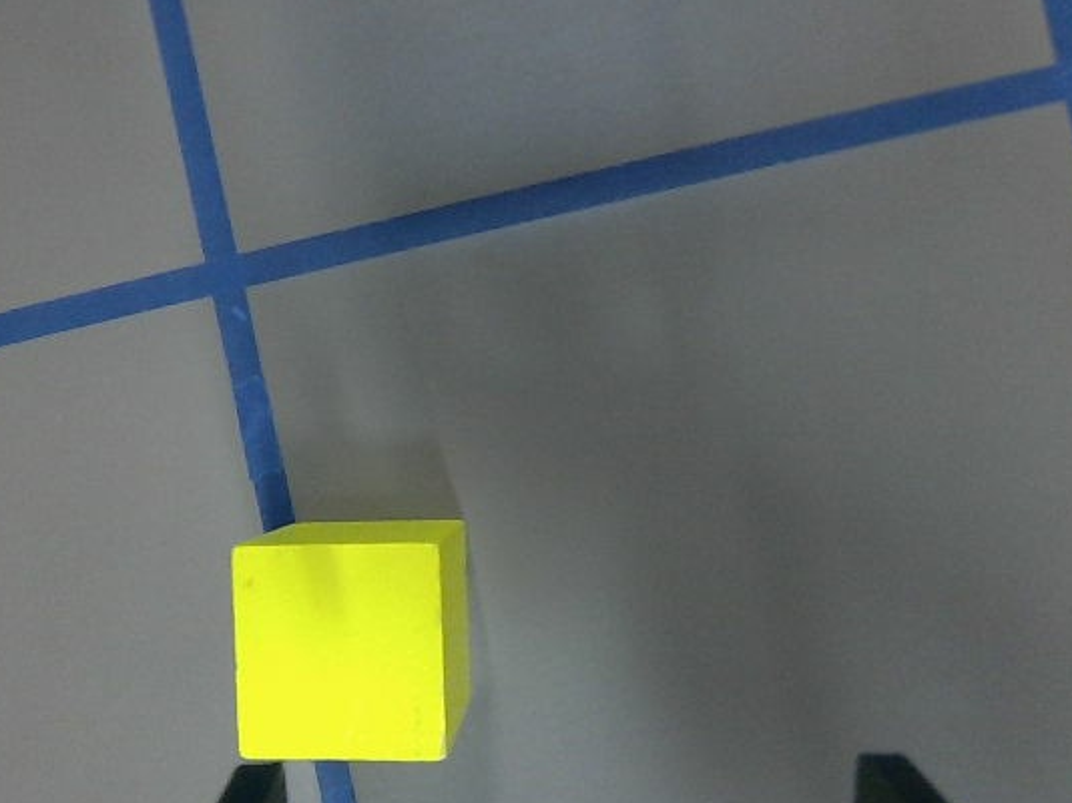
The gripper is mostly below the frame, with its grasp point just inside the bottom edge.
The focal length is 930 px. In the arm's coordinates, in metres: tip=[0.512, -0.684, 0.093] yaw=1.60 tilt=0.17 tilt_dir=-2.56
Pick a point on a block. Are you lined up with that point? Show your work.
Block: pixel (352, 617)
Spot straight below the gripper: (574, 664)
Gap right in the image ≈ -0.049 m
Gap up in the image ≈ 0.020 m
Image right, in the arm's axes = (cos(yaw), sin(yaw)) = (cos(1.60), sin(1.60)) = (-0.029, 1.000)
Image up, in the arm's axes = (-sin(yaw), cos(yaw)) = (-1.000, -0.029)
Move = gap right · image right + gap up · image up = -0.049 · (-0.029, 1.000) + 0.020 · (-1.000, -0.029) = (-0.019, -0.050) m
Target = tip + move = (0.512, -0.684) + (-0.019, -0.050) = (0.493, -0.734) m
Distance to move = √((-0.019)² + (-0.050)²) = 0.053 m
Lined up (within 0.02 m)? 0.053 ≥ 0.02, so no
